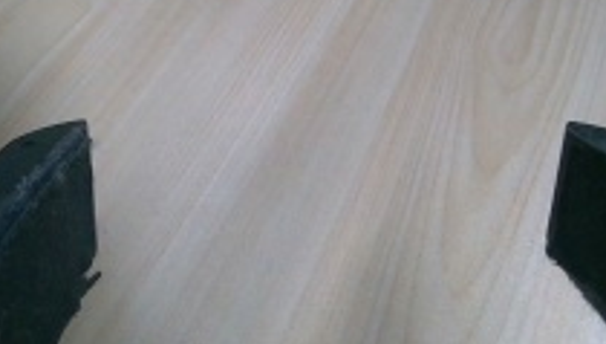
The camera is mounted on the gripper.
Seen from the camera, the surface at <168, 284> lies at a depth of 178 mm.
Seen from the camera, the surface at <174, 192> lies at a depth of 195 mm.
Seen from the camera, the surface at <506, 111> lies at a depth of 216 mm.
Seen from the camera, the surface at <88, 50> lies at a depth of 229 mm.
Seen from the camera, the surface at <440, 215> lies at a depth of 192 mm.
Seen from the camera, the surface at <463, 229> lies at a depth of 190 mm.
Measured from the camera, the surface at <425, 310> is 175 mm away.
